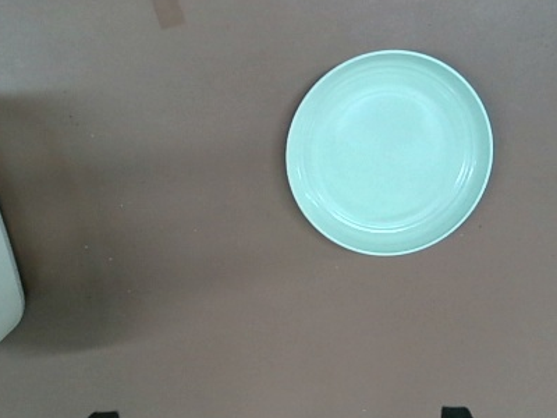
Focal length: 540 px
Roughly how far is pixel (467, 353) from pixel (176, 134) in the actual scene?
(A) 39cm
(B) 59cm
-> (A)
Say the depth of pixel (176, 134).
(A) 54cm
(B) 90cm
(C) 32cm
-> (A)
Find the depth of pixel (436, 250).
(A) 56cm
(B) 35cm
-> (A)
which is deeper pixel (451, 24) or pixel (467, 353)
(A) pixel (451, 24)
(B) pixel (467, 353)
-> (B)
the camera and pixel (301, 117) less than 20cm apart?
(A) No
(B) Yes
-> (A)
